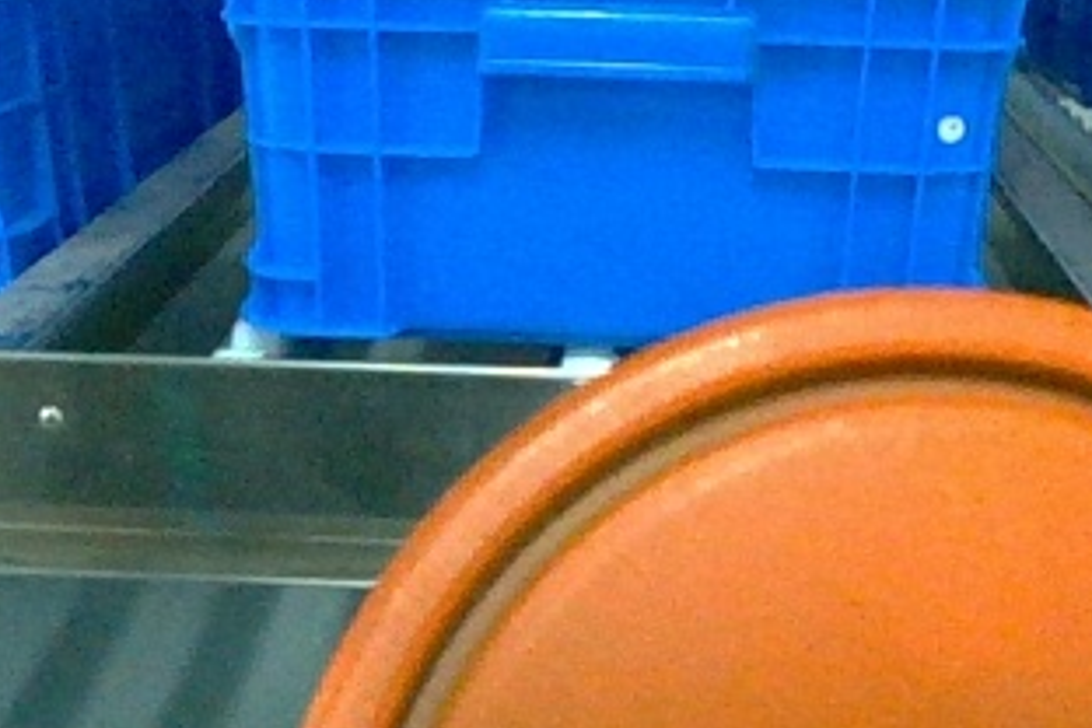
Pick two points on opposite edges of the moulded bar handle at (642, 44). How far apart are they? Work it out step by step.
Physical size ≈ 10.3 cm
Edges: (480, 38), (753, 49)
Apparent size = √((753 - 480)² + (49 - 38)²) = 273 px
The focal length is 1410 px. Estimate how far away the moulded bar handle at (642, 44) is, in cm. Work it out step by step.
Depth = focal length · physical size / apparent size = 1410 · 10.3 / 273 = 53.2 cm
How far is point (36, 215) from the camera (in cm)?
65.1
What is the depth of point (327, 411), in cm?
54.9
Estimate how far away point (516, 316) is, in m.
0.598
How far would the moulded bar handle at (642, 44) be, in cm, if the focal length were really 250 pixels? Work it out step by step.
Depth = focal length · physical size / apparent size = 250 · 10.3 / 273 = 9.4 cm
